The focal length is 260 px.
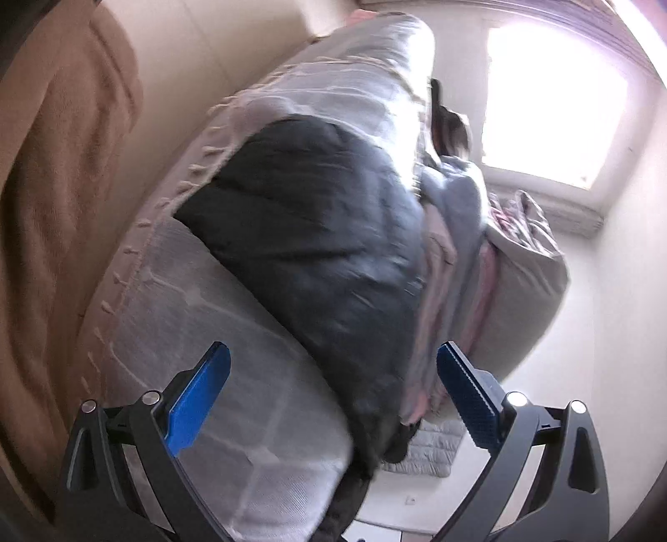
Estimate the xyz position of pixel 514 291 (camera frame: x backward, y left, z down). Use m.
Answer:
(-0.500, -0.440, 0.044)

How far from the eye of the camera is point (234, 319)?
0.13 meters

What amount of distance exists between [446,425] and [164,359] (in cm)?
225.5

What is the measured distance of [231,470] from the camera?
0.328 feet

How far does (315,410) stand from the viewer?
12.5 centimetres

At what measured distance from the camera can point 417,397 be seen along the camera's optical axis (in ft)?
2.82

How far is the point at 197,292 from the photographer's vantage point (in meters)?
0.14

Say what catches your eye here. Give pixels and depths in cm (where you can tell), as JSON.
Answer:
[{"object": "bed", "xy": [267, 417], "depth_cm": 11.5}, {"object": "bright window", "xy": [555, 104]}]

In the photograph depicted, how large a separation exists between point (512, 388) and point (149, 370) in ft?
8.30

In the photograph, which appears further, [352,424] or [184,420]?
[352,424]

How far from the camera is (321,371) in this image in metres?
0.13

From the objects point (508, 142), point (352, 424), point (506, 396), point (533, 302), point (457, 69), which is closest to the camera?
point (506, 396)

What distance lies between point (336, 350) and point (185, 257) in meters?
0.12

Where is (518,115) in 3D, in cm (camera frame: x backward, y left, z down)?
(-132.6, -148.4, -124.5)

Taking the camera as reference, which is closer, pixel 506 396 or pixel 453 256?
pixel 506 396

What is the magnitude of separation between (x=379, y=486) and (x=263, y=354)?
2395 millimetres

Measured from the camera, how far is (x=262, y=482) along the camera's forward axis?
101 mm

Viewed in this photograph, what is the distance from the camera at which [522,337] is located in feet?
1.75
